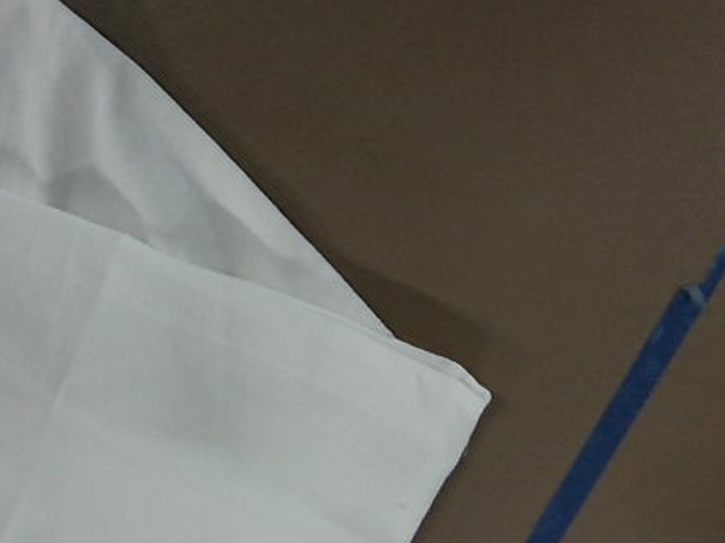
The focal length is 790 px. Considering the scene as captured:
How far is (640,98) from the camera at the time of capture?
23.7 cm

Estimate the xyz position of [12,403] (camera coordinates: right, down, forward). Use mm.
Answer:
(-116, 44, 262)

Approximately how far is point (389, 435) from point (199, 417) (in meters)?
0.063

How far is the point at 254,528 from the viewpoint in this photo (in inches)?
10.52

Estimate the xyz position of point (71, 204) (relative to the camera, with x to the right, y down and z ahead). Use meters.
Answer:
(-0.091, -0.021, 0.246)

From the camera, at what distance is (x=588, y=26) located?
0.232 meters

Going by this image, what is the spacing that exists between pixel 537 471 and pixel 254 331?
105 mm

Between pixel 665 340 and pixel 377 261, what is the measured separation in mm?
95

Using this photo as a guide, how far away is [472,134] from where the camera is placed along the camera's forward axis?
241mm

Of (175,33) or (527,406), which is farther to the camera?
(527,406)

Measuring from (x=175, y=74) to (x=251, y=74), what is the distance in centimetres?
2.3

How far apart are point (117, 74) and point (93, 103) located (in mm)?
12

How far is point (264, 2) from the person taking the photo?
0.764 ft

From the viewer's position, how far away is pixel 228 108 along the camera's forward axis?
0.241 metres

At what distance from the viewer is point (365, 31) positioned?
0.234 metres

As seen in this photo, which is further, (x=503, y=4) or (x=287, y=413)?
(x=287, y=413)

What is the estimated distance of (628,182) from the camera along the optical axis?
243 millimetres

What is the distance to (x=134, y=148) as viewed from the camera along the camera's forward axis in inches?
9.51

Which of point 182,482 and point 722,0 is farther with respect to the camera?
point 182,482

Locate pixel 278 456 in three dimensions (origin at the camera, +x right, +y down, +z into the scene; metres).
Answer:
(-0.028, 0.061, 0.263)
